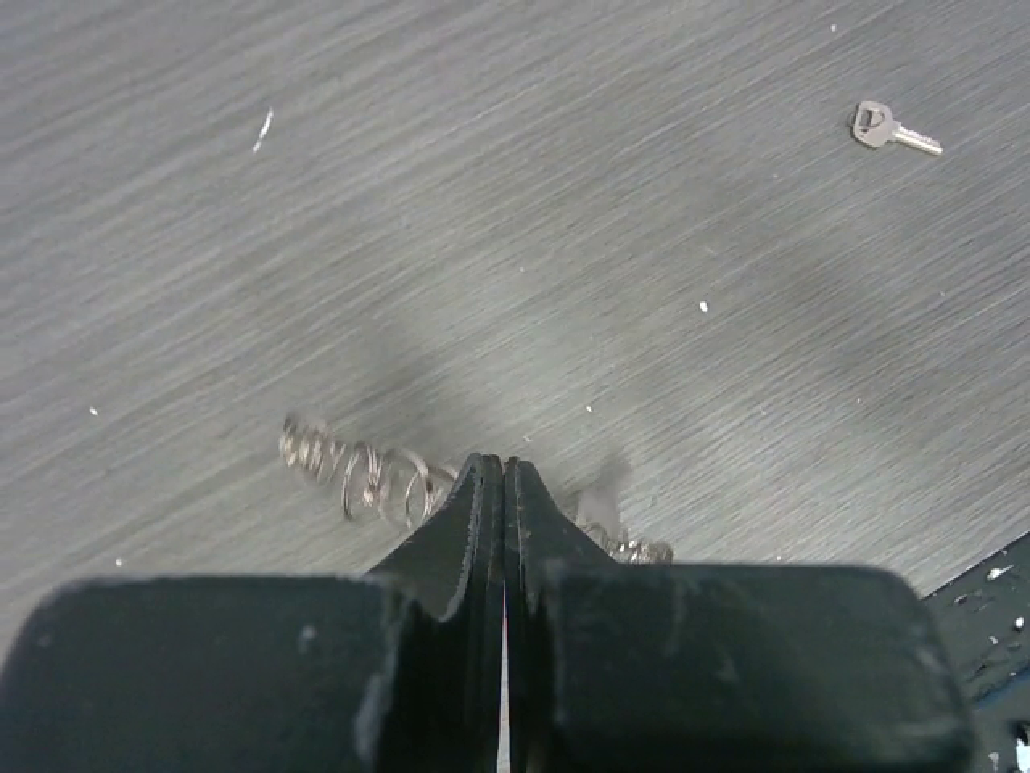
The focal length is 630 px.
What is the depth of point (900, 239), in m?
0.337
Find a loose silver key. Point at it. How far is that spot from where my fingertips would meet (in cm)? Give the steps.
Where the fingertips would meet: at (502, 467), depth ≈ 14.9 cm
Loose silver key: at (889, 131), depth ≈ 33.8 cm
Ahead = object depth - fingertip depth = 33.8 - 14.9 = 18.9 cm
Right of the fingertips ≈ 20.5 cm
Down from the fingertips ≈ -15.8 cm
Total distance = √(ahead² + right² + down²) = √(18.9² + 20.5² + (-15.8)²) = 32.0 cm
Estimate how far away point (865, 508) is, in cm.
32.7
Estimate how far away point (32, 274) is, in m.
0.301
